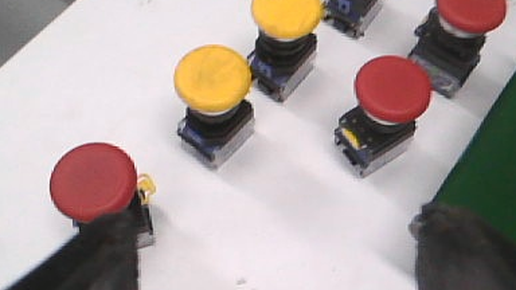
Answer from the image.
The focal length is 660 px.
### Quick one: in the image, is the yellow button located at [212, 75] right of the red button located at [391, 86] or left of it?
left

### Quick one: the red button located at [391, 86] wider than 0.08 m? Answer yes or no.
no

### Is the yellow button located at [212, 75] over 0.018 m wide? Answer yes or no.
yes

